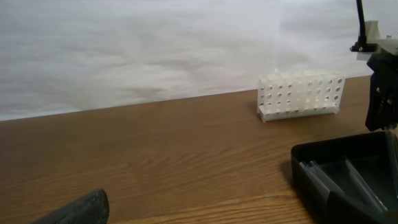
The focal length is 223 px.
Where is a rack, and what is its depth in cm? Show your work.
Location: (301, 95)
Edges: (257, 99), (342, 88)
Size in the image = √((342 − 257)² + (99 − 88)²) = 86 px
Physical size ≈ 19.3 cm
Distance from the camera = focal length × physical size ÷ size in the image = 223 × 19.3 ÷ 86 = 50.0 cm
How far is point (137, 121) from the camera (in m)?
0.527
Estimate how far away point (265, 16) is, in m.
0.564
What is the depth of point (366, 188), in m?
0.315
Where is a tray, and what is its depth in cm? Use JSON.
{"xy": [310, 162], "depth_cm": 34.9}
